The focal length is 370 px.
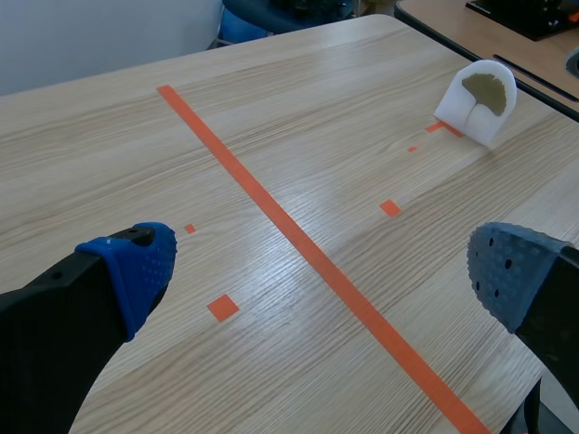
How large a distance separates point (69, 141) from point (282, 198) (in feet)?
0.820

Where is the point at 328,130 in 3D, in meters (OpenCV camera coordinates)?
(0.052, -0.116, 0.490)

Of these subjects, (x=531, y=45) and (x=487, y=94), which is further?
(x=531, y=45)

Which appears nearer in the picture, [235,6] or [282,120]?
[282,120]

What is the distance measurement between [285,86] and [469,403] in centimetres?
45.4

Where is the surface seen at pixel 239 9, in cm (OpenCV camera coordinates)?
(-19.3, -80.0, 141.6)

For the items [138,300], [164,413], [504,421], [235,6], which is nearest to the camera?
[138,300]

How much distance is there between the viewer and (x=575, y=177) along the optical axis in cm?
49.7

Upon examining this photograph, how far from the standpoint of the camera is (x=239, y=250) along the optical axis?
35.0 centimetres

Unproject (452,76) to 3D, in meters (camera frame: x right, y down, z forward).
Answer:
(0.285, -0.246, 0.636)

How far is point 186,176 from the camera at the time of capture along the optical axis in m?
0.403

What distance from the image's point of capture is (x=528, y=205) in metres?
0.446

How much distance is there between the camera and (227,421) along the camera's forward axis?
25.8cm

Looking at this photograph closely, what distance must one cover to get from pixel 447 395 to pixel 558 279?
0.256 m

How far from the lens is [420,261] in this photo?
370 millimetres

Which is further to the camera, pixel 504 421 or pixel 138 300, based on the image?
pixel 504 421

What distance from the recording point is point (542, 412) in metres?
0.297

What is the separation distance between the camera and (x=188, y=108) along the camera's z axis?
48.1 cm

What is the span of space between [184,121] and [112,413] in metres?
0.333

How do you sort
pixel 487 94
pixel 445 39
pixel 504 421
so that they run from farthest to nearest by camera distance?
pixel 445 39 → pixel 487 94 → pixel 504 421

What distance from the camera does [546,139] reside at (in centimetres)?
54.7

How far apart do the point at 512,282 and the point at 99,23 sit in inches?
59.55

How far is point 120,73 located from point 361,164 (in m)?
0.354
